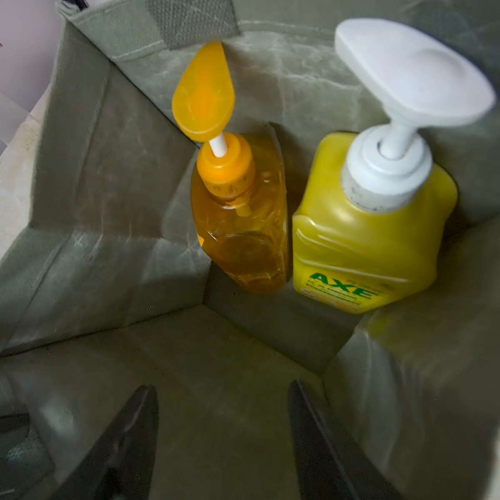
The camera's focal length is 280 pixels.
which direction does the yellow AXE pump bottle at column 366, row 242 need to be dragged to reach the orange pump bottle at column 239, row 233, right or left? left
Would moving the gripper ahead by 5.7in leave its fingertips short of the yellow AXE pump bottle at column 366, row 242? No
